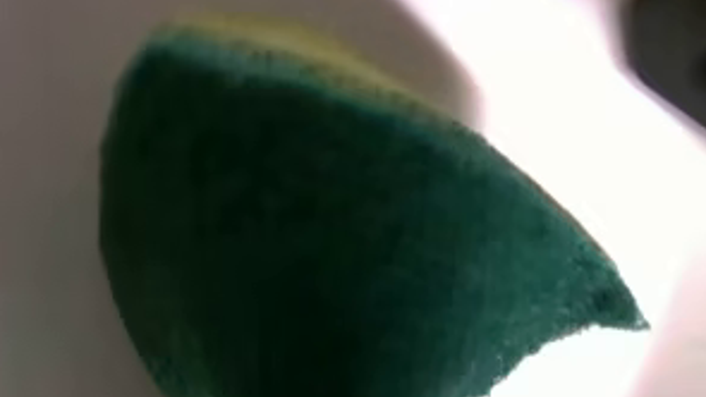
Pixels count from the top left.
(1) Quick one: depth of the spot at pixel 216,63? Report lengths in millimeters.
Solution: 94
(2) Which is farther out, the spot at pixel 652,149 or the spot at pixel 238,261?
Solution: spot at pixel 652,149
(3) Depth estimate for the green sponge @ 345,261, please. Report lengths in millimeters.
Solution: 88
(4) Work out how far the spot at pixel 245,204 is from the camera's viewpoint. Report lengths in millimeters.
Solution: 89
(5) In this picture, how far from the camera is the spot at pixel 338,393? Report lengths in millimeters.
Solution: 84
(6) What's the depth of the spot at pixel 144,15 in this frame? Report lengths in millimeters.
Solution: 93
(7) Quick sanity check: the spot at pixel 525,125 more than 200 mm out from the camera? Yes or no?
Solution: No
